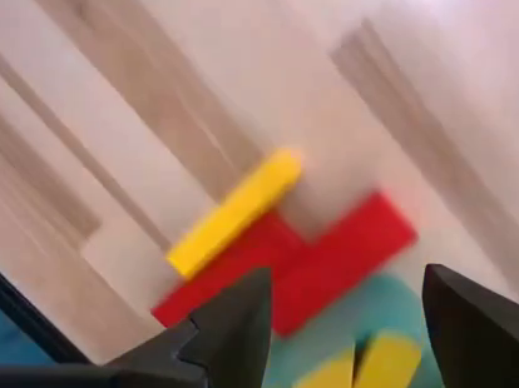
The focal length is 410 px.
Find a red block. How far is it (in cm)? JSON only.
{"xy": [301, 275], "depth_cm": 20.2}
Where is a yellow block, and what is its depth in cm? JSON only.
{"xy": [235, 213], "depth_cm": 18.5}
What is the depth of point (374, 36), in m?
0.177
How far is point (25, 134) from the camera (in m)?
0.215
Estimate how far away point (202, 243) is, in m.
0.192
